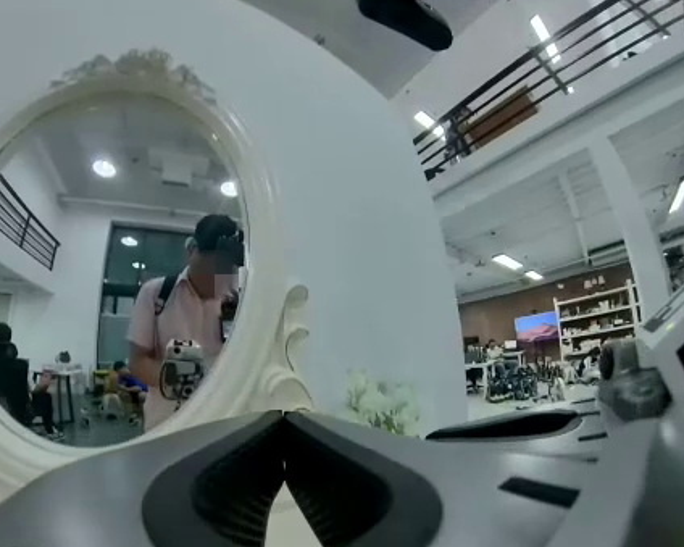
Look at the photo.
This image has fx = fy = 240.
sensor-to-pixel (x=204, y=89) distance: 33.7 centimeters.
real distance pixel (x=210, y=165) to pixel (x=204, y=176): 2.5 centimeters.
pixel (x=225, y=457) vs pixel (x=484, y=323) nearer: Pixel (x=225, y=457).
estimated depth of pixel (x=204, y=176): 35.4 centimeters.
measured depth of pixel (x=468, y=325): 623.6 centimeters.
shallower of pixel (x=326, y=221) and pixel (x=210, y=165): Pixel (x=210, y=165).
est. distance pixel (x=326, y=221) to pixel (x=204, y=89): 33.9 centimeters.
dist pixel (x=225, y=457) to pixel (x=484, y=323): 722.8 centimeters.
